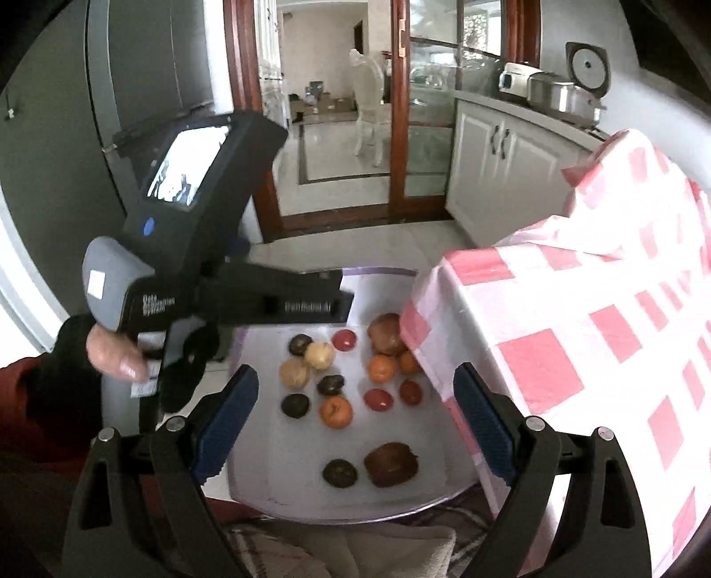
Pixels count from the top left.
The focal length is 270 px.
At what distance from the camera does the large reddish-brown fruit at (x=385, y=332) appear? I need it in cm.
39.6
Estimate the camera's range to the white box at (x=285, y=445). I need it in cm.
33.2
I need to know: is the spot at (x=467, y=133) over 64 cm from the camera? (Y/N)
Y.
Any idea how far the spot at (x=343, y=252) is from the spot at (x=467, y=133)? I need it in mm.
862
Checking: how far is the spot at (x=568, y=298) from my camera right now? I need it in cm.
21.1
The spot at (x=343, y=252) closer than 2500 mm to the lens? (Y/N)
Y.
